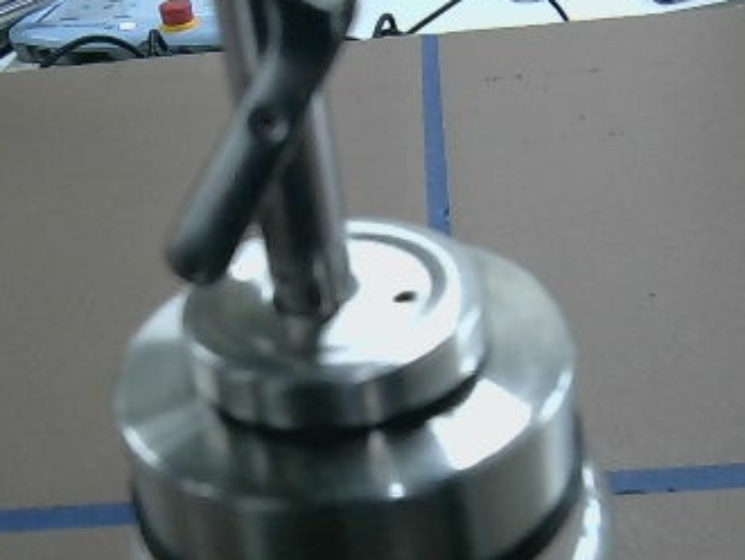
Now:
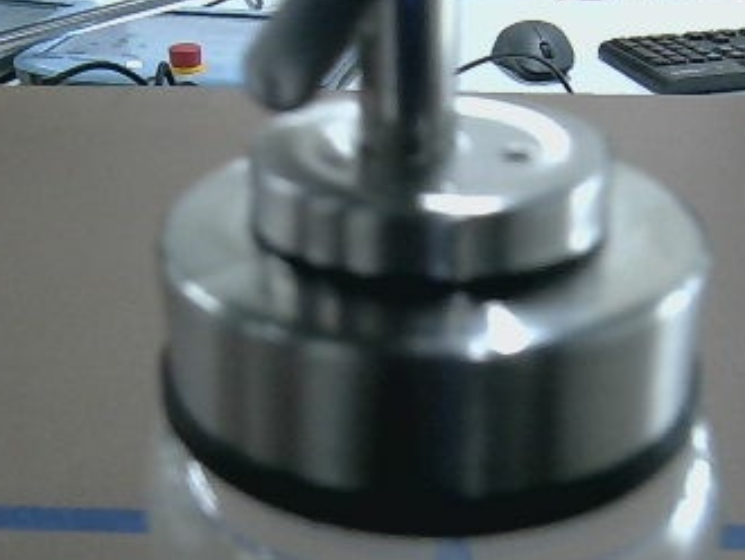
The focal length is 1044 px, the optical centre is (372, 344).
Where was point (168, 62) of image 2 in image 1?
[159, 23]
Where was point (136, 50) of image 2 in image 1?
[128, 10]
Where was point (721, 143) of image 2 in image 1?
[710, 62]
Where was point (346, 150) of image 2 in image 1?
[256, 299]
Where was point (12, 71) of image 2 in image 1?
[8, 44]
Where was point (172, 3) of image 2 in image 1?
out of view
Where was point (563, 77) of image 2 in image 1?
out of view
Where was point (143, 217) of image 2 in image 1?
[146, 201]
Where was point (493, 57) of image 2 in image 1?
out of view
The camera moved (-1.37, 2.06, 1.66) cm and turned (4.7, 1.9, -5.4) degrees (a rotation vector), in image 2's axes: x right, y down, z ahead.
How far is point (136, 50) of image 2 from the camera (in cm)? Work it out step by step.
Same point in image 1: (128, 10)
Lens distortion: small
Without the rotation = (128, 10) rotated by (-4.7, -1.9, 5.4) degrees = (126, 77)
Parallax in y = 77 - 50 = 27 px
Pixels from centre = 77 - 344 = -267 px
Depth = (focal length * move down - pixels from centre * move ahead) / parallax = (1044 * 2.06 - (-267) * 1.66) / 27 = (2150.64 - (-443.22)) / 27 = 2593.86 / 27 = 96.1 cm
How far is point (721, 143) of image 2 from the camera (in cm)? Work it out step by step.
Same point in image 1: (710, 62)
Lens distortion: small
Without the rotation = (710, 62) rotated by (-4.7, -1.9, 5.4) degrees = (687, 185)
Parallax in y = 185 - 143 = 42 px
Pixels from centre = 185 - 344 = -159 px
Depth = (focal length * move down - pixels from centre * move ahead) / parallax = (1044 * 2.06 - (-159) * 1.66) / 42 = (2150.64 - (-263.94)) / 42 = 2414.58 / 42 = 57.5 cm
